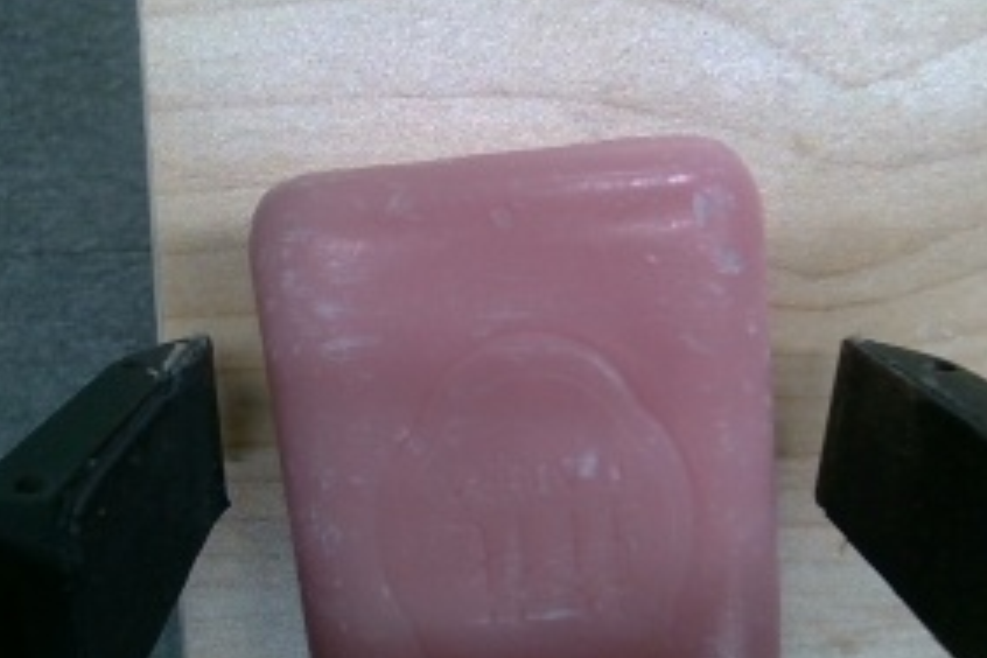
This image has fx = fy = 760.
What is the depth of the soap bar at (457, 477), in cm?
7.5
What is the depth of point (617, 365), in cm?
7.2
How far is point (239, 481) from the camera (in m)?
0.11
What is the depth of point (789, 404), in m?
0.10
